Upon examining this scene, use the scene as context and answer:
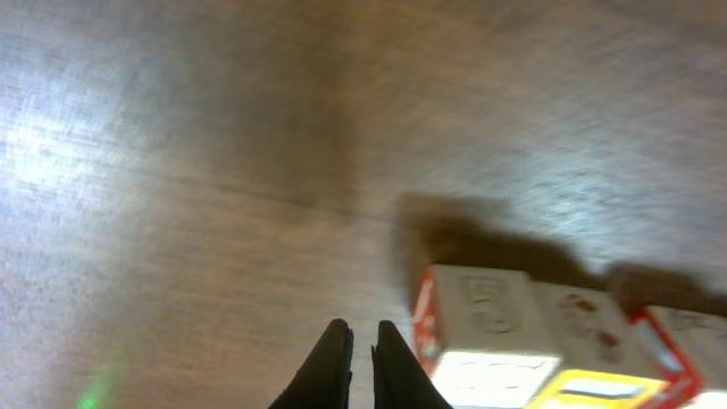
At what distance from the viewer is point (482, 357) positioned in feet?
0.29

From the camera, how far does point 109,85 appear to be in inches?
3.28

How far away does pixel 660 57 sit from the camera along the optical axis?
7.8cm

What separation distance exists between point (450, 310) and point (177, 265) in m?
0.09

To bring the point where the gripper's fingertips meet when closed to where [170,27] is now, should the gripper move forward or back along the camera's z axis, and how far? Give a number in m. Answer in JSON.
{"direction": "back", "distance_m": 0.019}

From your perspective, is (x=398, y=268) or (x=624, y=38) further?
(x=398, y=268)

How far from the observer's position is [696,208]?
0.10m

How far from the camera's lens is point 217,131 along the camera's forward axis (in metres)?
0.09

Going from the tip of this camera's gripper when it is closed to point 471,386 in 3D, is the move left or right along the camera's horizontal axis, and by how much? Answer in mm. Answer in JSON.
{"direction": "right", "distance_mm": 29}

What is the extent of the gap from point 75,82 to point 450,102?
0.281 ft

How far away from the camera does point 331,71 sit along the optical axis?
0.08 m

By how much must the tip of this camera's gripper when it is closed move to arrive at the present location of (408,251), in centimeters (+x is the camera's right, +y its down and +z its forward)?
(1.5, -2.0, 1.7)

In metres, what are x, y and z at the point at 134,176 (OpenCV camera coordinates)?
(-0.060, -0.007, 0.098)

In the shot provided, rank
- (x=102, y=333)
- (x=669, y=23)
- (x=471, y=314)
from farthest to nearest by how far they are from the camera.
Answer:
1. (x=102, y=333)
2. (x=471, y=314)
3. (x=669, y=23)

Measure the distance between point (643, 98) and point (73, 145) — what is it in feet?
0.45

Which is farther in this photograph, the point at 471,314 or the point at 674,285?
the point at 674,285

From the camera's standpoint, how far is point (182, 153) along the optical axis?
0.09m

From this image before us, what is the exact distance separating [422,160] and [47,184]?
102mm

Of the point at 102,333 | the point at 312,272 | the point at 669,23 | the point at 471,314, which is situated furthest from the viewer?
the point at 102,333

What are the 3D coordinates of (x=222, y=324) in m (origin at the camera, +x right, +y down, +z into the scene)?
(-0.051, 0.045, 0.135)

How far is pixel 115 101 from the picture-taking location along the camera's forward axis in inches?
3.37

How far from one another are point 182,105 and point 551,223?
10.2cm

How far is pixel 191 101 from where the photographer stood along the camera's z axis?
0.280 feet

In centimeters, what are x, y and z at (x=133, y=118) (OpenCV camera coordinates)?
(-5.5, -2.0, 8.8)

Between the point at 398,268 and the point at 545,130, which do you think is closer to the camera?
the point at 545,130

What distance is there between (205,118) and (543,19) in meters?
0.08

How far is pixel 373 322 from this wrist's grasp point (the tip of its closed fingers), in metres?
0.04
